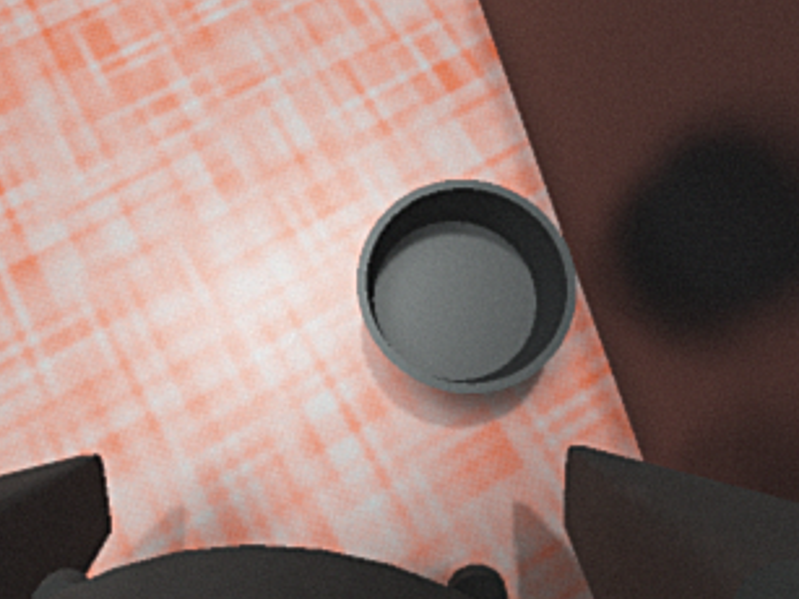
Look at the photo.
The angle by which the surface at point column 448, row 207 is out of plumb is 6 deg.
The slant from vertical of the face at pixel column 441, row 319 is 90 deg.
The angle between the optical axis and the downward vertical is 12 deg.
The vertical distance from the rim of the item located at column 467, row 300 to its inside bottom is 1.9 centimetres.
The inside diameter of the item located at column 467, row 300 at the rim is 4.9 centimetres.
